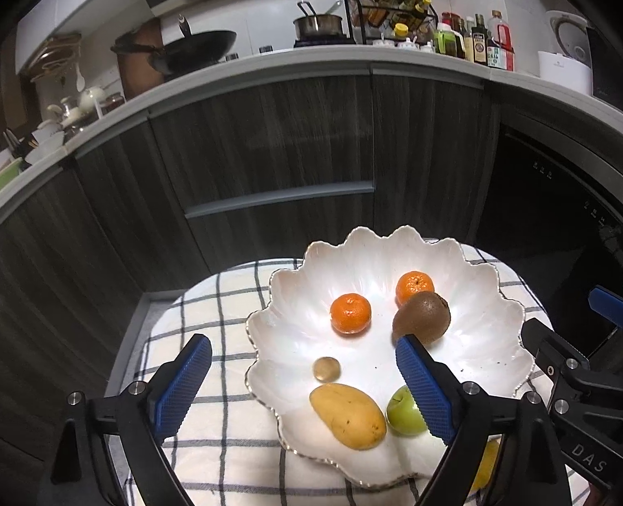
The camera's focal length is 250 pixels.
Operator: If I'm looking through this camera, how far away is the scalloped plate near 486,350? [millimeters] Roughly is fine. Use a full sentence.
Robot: The camera depth at the scalloped plate near 486,350 is 212 millimeters.
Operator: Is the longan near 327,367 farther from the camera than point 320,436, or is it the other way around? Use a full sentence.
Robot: Depth comparison of the longan near 327,367 and point 320,436: the farther is the longan near 327,367.
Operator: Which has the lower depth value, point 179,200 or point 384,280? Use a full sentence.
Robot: Comparing point 179,200 and point 384,280, the smaller distance from the camera belongs to point 384,280.
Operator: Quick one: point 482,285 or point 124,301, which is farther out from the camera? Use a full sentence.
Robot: Of point 124,301 and point 482,285, the more remote from the camera is point 124,301.
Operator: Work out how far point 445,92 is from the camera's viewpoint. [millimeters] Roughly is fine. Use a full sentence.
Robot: The camera sees point 445,92 at a depth of 511 millimeters.
